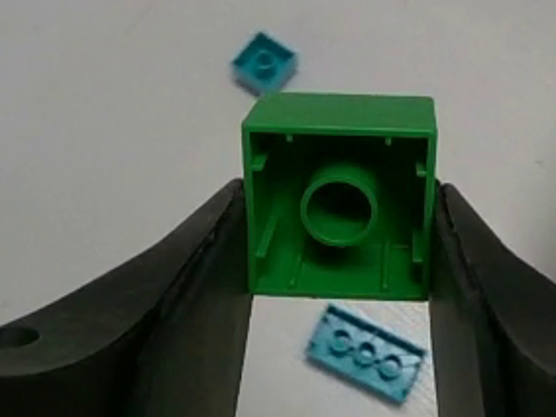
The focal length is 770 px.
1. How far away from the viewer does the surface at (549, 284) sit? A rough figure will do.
9 centimetres
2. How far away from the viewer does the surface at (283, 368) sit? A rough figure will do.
47 centimetres
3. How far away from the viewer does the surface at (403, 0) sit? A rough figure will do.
53 centimetres
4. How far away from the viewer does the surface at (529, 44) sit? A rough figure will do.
51 centimetres
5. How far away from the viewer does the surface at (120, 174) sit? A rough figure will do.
51 centimetres
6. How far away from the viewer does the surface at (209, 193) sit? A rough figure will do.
50 centimetres
